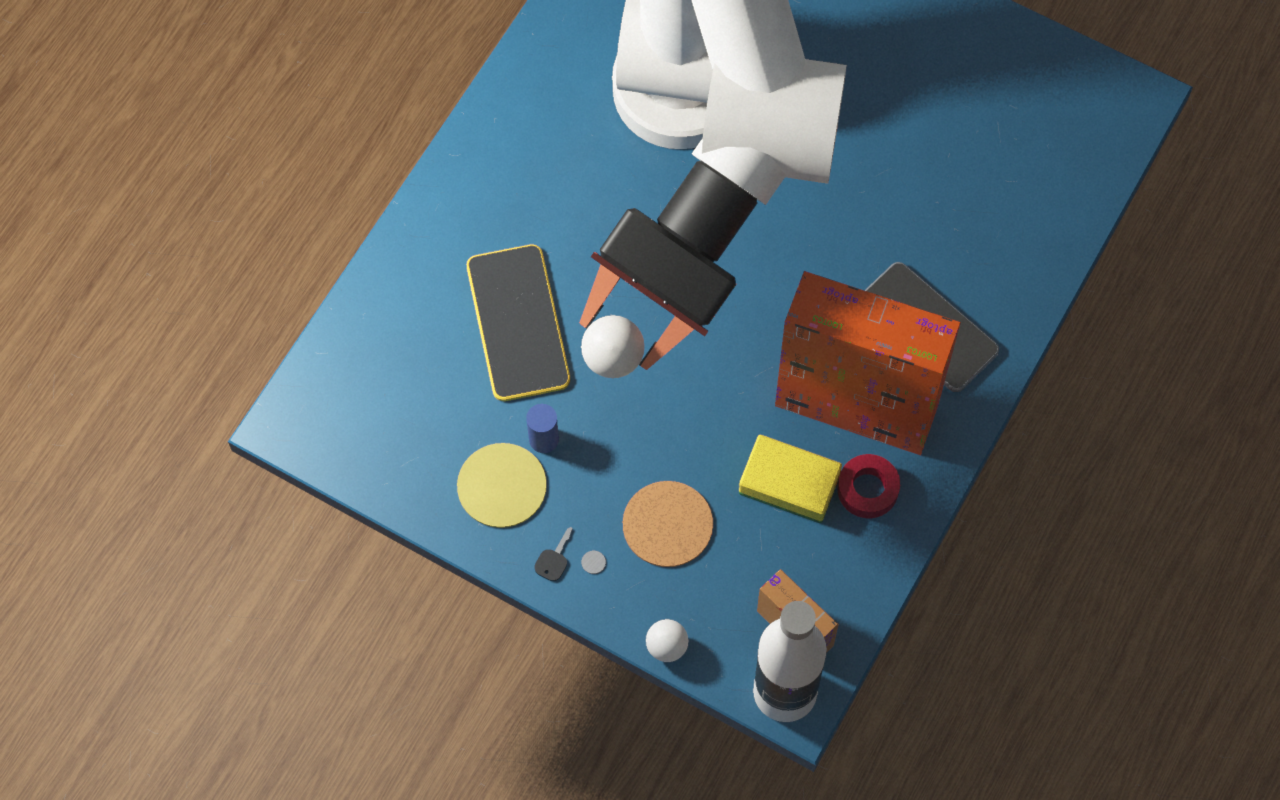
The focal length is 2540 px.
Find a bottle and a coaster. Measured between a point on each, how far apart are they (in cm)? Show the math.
Bottle: at (790, 664), depth ~ 224.0 cm
Coaster: at (501, 485), depth ~ 247.3 cm
Gap in the image plane ~ 30.6 cm
Depth gap = 247.3 - 224.0 = 23.3 cm
Distance = sqrt(gap in the image plane**2 + depth gap**2) = sqrt(30.6**2 + 23.3**2) = 38.5 cm
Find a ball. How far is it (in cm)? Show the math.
Location: (613, 346)
Edges: (582, 347), (644, 347)
Apparent size = 644 - 582 = 62 px
Actual size ~ 5.6 cm
Depth = focal length * actual size / apparent size = 2540 * 5.6 / 62 = 229.4 cm
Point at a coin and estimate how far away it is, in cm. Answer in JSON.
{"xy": [593, 562], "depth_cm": 244.5}
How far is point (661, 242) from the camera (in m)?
2.265
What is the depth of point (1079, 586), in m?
3.068
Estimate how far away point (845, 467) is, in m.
2.462
